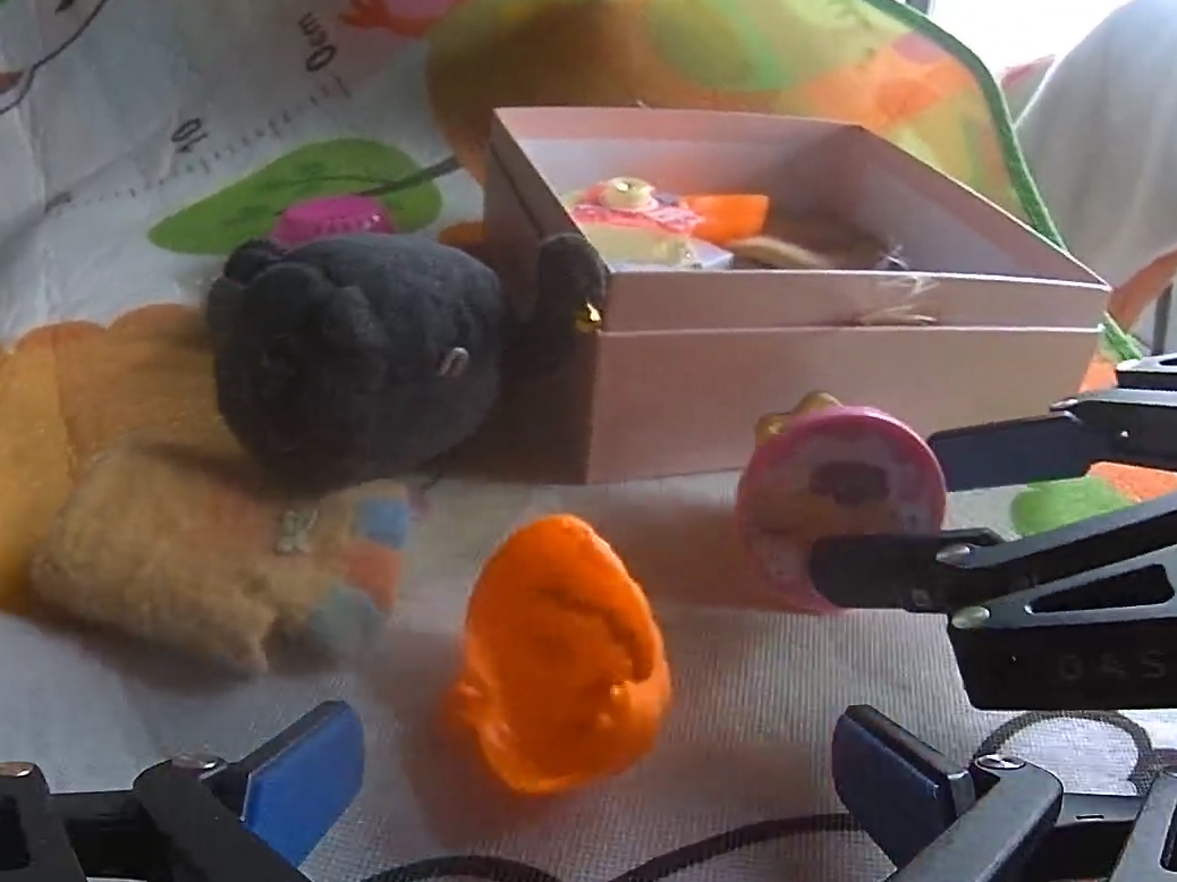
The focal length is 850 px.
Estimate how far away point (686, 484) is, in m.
0.26
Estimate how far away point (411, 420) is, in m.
0.21
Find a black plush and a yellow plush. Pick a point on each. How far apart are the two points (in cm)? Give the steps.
Black plush: at (366, 350), depth ≈ 19.6 cm
Yellow plush: at (196, 554), depth ≈ 18.5 cm
Difference across the image ≈ 6.3 cm
Depth difference = 19.6 - 18.5 = 1.1 cm
Straight-line distance = √(difference across the image² + depth difference²) = √(6.3² + 1.1²) = 6.4 cm
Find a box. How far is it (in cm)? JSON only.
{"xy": [744, 376], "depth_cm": 24.2}
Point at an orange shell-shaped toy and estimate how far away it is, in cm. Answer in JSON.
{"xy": [559, 659], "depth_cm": 14.5}
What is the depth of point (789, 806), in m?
0.17
